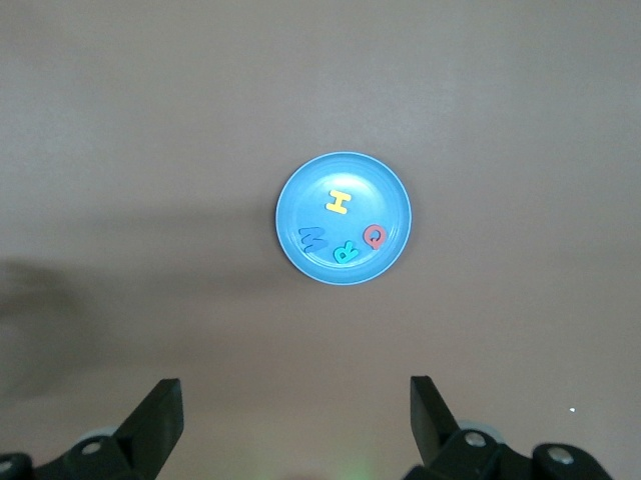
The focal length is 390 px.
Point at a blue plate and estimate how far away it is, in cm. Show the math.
Position in the image: (344, 210)
Endpoints: (275, 218), (411, 218)
Size in the image = 411 − 275 = 136 px
True size ≈ 19.8 cm
Depth = focal length × true size ÷ size in the image = 390 × 19.8 ÷ 136 = 56.8 cm
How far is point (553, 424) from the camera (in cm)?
67.0
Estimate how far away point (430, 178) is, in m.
0.58
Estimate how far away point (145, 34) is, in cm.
52.8
